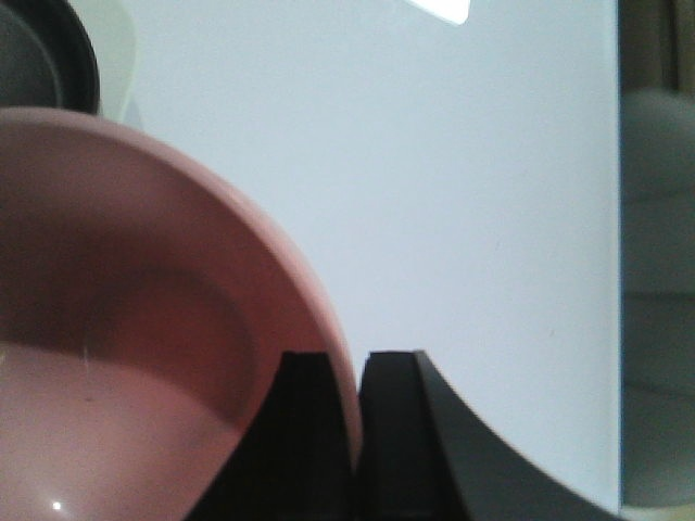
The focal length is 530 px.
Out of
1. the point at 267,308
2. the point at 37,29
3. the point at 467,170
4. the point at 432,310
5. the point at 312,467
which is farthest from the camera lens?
the point at 467,170

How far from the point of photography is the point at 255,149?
395 millimetres

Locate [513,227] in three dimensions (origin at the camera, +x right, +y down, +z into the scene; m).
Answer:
(0.154, -0.021, 0.510)

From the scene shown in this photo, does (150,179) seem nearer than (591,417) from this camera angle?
Yes

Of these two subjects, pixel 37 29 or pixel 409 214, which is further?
pixel 409 214

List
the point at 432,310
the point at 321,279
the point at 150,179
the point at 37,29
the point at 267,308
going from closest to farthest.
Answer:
1. the point at 150,179
2. the point at 267,308
3. the point at 37,29
4. the point at 321,279
5. the point at 432,310

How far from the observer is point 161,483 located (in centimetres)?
15.1

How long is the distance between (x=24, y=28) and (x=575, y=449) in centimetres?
53.3

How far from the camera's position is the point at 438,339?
1.467ft

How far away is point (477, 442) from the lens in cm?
7.8

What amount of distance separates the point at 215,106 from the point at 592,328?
0.42 meters

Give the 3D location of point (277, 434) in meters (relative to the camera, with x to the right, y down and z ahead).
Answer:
(-0.011, 0.029, 0.082)

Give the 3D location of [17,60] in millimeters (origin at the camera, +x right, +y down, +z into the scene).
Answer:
(-173, -98, 277)

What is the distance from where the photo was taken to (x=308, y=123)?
42.1cm

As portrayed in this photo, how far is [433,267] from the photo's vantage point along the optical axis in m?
0.46

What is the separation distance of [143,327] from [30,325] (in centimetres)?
2.9

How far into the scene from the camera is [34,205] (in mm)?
134

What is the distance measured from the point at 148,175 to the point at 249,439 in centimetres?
7.7

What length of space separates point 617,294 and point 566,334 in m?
0.09

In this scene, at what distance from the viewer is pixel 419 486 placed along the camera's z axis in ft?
0.25

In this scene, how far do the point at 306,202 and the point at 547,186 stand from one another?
0.27m

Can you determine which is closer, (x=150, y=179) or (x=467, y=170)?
(x=150, y=179)

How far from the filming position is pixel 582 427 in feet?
1.68
